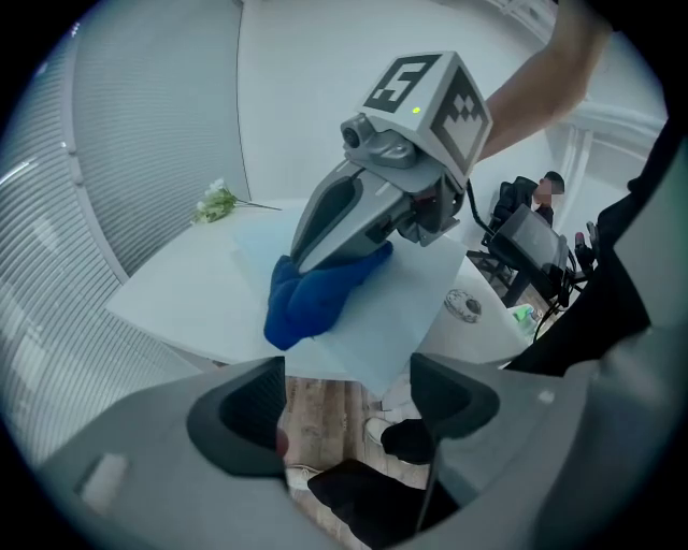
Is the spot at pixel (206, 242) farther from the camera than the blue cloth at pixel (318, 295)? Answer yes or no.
yes
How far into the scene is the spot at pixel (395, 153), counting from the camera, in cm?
about 10.3 centimeters
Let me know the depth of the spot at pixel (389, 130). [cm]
about 10.3 centimeters
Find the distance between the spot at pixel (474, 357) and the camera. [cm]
about 15.1 centimeters
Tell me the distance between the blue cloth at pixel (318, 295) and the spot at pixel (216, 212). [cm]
about 53.5 centimeters
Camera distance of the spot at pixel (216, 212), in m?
about 0.419 meters
